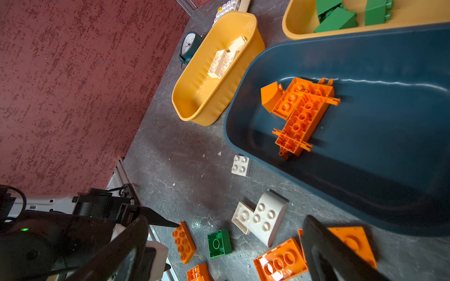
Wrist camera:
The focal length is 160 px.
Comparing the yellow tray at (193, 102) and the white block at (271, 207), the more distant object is the yellow tray.
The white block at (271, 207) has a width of 3.5 cm.
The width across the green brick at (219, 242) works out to 3.8 cm.
